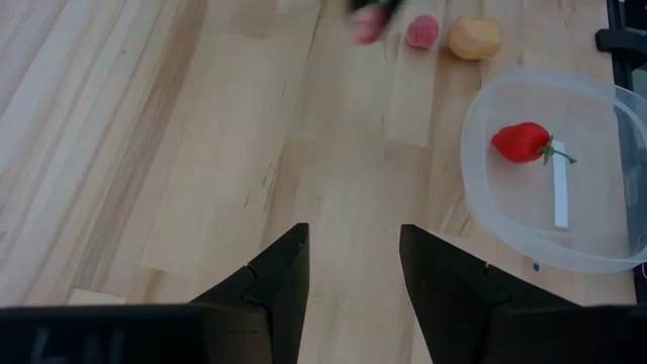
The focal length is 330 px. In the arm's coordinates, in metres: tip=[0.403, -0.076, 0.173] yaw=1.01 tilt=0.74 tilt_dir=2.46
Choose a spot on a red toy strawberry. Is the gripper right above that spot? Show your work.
Red toy strawberry: pixel (522, 141)
Spot straight below the gripper: (317, 288)
Gap right in the image: about 0.179 m
Gap up in the image: about 0.122 m
Image right, in the arm's axes = (cos(yaw), sin(yaw)) = (cos(1.01), sin(1.01)) = (0.532, 0.847)
Image up, in the arm's axes = (-sin(yaw), cos(yaw)) = (-0.847, 0.532)
Move = gap right * image right + gap up * image up = 0.179 * (0.532, 0.847) + 0.122 * (-0.847, 0.532) = (-0.008, 0.217) m
Target = tip + move = (0.403, -0.076) + (-0.008, 0.217) = (0.395, 0.141) m
Distance to move = sqrt((-0.008)^2 + 0.217^2) = 0.217 m
Lined up (within 0.02 m)? 0.217 >= 0.02, so no
